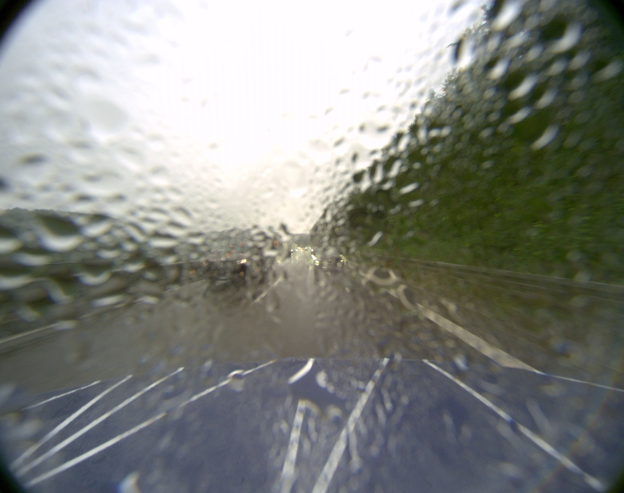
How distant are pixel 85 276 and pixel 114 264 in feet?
2.83

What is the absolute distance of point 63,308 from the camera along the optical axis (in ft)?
20.2

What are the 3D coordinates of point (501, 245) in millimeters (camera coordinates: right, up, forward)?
(6863, 116, 7973)

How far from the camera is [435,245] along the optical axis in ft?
37.3

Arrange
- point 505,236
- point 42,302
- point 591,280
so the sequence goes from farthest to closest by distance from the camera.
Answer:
1. point 505,236
2. point 42,302
3. point 591,280

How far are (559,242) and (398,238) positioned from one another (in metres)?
15.6

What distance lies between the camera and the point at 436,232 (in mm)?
13060

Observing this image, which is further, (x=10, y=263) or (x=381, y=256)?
(x=10, y=263)

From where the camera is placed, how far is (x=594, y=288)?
4435mm

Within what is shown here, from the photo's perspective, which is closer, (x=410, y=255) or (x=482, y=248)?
(x=482, y=248)

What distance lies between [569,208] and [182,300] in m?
11.9

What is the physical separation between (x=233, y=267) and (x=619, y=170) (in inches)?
507

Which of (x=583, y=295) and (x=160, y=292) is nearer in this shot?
(x=583, y=295)

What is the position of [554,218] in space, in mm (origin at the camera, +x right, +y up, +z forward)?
(7038, 878, 6383)

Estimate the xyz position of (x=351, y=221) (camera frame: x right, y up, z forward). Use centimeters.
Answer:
(1090, 778, 6247)

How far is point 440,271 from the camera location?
6.86m

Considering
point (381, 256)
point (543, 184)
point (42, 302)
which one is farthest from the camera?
point (381, 256)

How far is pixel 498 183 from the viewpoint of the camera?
10.5 m

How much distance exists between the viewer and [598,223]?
5108 millimetres

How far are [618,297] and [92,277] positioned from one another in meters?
13.3

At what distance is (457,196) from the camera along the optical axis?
13881mm

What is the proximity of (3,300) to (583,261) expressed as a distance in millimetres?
12824

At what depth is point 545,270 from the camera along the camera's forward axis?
4.89m
